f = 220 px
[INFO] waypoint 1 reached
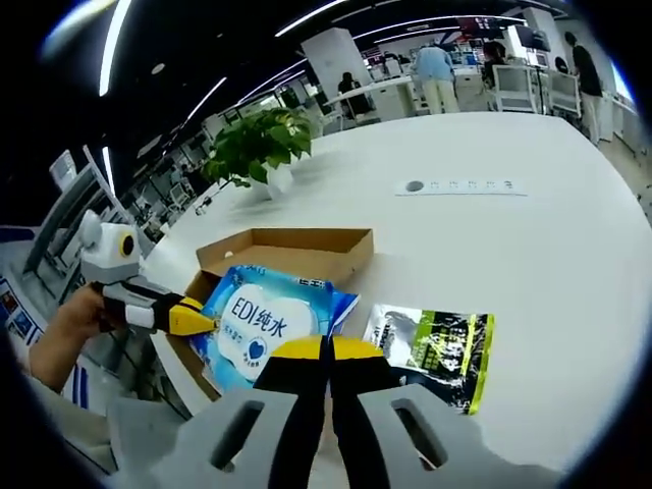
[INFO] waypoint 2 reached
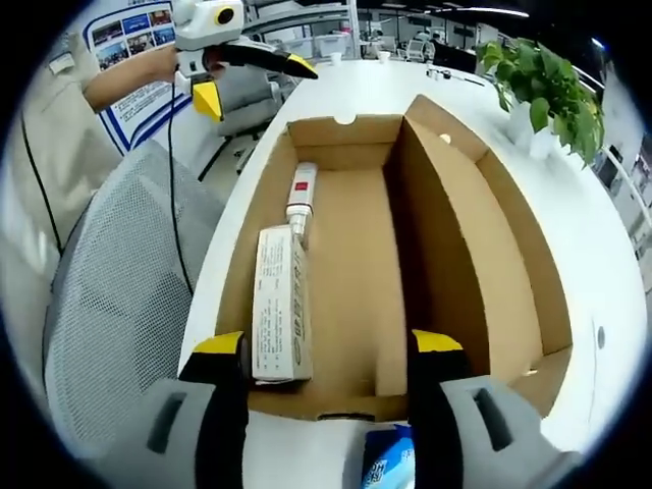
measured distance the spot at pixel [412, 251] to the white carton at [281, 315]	14.6 centimetres
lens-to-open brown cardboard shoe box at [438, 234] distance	15.6 centimetres
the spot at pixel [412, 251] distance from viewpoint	21.1 centimetres
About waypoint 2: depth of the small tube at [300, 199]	23.9 centimetres
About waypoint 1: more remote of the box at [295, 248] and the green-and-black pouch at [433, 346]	the box
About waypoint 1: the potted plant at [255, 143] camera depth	54.5 centimetres
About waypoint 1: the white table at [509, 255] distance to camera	22.3 centimetres
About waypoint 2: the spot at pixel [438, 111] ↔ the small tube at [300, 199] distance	21.6 centimetres
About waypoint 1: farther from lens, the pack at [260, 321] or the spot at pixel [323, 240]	the spot at pixel [323, 240]
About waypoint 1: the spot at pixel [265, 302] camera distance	16.7 centimetres
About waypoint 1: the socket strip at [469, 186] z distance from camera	35.2 centimetres
